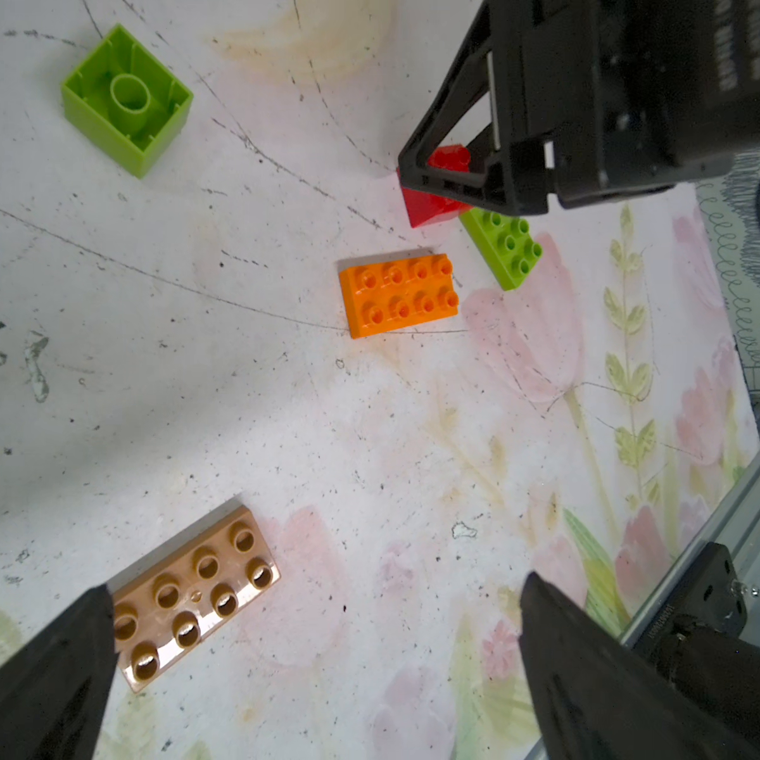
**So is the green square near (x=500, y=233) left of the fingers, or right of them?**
right

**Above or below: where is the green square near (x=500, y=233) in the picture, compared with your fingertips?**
above

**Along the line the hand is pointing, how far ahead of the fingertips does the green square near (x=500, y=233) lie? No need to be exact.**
20 cm

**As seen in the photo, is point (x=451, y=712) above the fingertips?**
no

